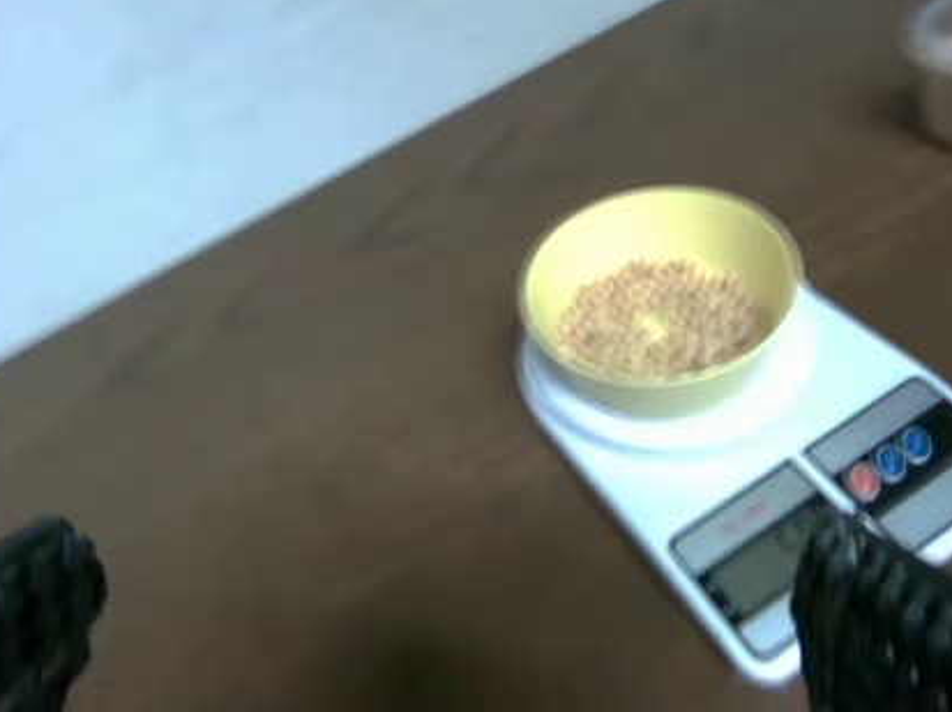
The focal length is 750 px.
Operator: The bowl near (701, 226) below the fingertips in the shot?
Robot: no
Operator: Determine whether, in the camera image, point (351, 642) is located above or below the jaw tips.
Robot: below
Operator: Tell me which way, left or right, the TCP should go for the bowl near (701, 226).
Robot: right
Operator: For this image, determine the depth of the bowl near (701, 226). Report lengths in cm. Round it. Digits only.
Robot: 38
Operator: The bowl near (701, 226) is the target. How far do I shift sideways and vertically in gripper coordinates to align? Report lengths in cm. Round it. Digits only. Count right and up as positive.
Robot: (13, -6)
